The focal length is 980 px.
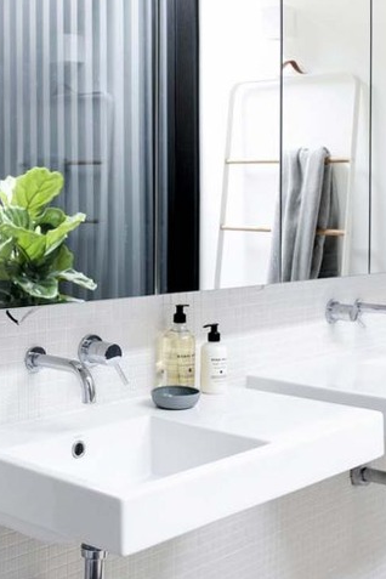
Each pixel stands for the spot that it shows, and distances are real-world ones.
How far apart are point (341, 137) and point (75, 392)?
3.60 feet

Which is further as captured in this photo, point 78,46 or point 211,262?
point 211,262

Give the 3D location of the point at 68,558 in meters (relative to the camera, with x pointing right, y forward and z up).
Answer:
(-0.27, 2.18, -0.58)

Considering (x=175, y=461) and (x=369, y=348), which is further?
(x=369, y=348)

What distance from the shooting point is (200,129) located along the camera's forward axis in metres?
2.27

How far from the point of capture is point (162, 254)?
2191 mm

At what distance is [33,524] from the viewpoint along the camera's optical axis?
176cm

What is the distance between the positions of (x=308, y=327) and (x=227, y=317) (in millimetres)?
385

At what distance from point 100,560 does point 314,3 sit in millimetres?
1568

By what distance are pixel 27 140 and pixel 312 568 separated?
5.38ft

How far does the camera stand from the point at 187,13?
7.24ft

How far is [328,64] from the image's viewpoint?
8.73 feet

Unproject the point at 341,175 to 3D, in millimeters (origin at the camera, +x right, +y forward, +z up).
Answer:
(419, 2756, 323)

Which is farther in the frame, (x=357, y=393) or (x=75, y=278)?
(x=357, y=393)

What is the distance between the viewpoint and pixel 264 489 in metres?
1.87

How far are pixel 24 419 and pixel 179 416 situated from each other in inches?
12.9

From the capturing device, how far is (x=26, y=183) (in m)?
1.88

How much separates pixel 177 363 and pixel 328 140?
814 millimetres

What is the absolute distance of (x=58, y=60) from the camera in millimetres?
1924

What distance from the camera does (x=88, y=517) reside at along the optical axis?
1.64m

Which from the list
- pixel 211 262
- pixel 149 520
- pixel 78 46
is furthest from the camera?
pixel 211 262

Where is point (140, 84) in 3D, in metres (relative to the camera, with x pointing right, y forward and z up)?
(-0.11, 2.10, 0.45)

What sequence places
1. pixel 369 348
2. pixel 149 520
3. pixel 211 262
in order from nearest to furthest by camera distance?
pixel 149 520, pixel 211 262, pixel 369 348
